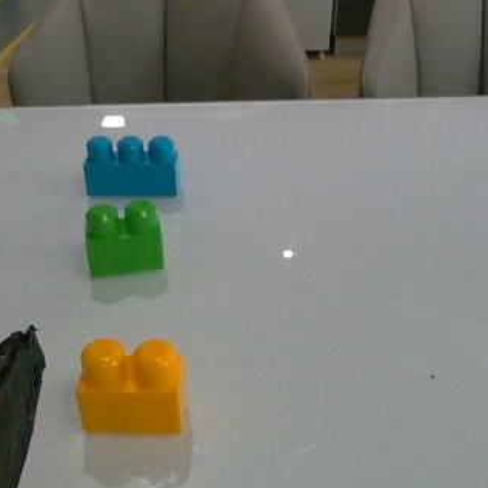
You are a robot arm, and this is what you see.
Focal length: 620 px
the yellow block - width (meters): 0.06
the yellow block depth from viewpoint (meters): 0.37
